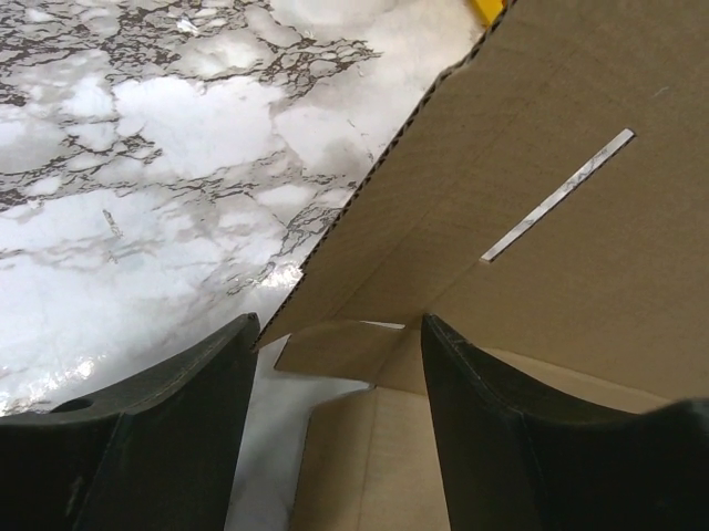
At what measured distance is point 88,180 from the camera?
141 millimetres

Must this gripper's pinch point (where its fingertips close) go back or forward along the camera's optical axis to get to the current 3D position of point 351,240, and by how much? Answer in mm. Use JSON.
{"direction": "back", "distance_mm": 36}

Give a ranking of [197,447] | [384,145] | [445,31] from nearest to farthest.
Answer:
[197,447]
[384,145]
[445,31]

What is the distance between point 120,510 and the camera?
67 millimetres

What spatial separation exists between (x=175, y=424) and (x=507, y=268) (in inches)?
4.16

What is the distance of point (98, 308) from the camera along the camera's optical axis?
0.440ft

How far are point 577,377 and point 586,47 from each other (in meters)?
0.15

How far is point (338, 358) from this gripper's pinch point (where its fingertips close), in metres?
0.02

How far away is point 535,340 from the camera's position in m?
0.17

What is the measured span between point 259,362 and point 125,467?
8.8 cm

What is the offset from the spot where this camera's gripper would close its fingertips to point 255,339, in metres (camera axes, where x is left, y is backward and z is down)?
(0.027, 0.007, 0.004)

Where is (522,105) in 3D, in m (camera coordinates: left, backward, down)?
(-0.036, -0.094, -0.036)

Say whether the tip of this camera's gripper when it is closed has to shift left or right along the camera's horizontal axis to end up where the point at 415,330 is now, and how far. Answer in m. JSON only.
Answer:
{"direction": "right", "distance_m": 0.027}

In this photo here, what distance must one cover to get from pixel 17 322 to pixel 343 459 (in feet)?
0.37

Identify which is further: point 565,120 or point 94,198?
point 94,198

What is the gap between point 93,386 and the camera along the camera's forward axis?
12.8 cm

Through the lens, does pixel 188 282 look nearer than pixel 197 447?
No

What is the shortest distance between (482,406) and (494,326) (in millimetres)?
87

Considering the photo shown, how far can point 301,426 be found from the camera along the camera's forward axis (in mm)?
154

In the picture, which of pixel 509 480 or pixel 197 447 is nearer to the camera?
pixel 509 480

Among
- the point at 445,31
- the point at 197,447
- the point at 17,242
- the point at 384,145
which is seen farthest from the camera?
the point at 445,31

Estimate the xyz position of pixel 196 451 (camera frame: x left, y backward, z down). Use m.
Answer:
(0.034, -0.092, 0.039)

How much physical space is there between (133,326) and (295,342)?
5.2 centimetres

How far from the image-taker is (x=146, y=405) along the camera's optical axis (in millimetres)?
74

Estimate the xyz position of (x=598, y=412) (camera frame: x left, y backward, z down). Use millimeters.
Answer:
(-39, -69, 23)

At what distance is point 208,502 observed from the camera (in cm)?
10.0

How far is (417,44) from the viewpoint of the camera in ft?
0.76
